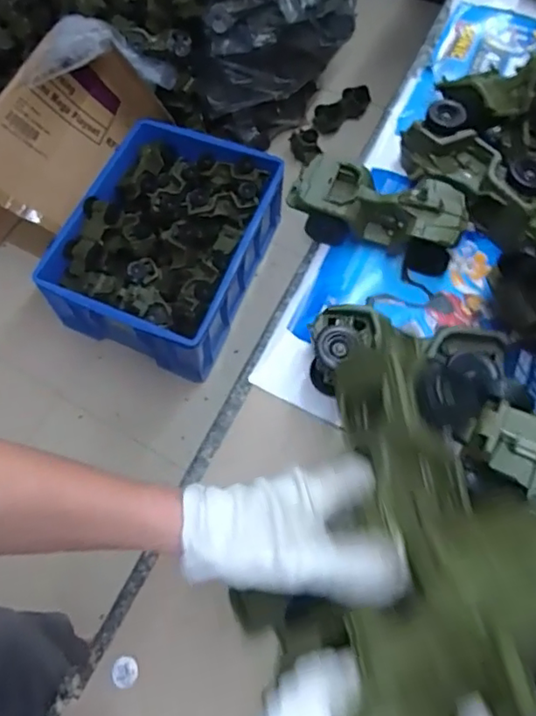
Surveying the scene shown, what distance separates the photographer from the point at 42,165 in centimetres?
119.9

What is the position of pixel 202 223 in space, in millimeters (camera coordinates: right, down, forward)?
(-150, -311, 1258)

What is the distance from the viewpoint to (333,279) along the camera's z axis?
64.0cm

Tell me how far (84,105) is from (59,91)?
0.248 feet

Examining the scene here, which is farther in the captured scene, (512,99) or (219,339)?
(219,339)

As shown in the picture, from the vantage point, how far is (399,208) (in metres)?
0.60

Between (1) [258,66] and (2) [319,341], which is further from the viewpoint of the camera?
(1) [258,66]

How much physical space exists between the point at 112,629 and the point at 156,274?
0.82 meters

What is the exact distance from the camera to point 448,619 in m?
0.33

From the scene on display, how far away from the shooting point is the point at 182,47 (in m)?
1.22

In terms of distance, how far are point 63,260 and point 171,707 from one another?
0.95 m

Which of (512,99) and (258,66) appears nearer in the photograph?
(512,99)

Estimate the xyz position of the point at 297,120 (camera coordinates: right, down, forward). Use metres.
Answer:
(0.093, -0.701, 1.576)

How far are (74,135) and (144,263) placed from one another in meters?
0.38

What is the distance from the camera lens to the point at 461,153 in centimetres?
63.2

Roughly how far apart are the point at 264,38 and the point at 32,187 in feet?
2.18

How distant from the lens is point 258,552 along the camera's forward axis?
388 mm

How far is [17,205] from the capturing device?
1.16 meters

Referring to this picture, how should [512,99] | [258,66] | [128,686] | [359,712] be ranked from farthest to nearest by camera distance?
[258,66]
[512,99]
[128,686]
[359,712]

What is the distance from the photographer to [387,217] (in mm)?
612

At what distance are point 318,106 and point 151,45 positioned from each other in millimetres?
571

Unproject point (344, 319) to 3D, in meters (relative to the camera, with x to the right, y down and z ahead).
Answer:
(0.072, -0.041, 0.549)

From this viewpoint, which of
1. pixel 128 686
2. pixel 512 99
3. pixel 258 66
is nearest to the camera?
pixel 128 686
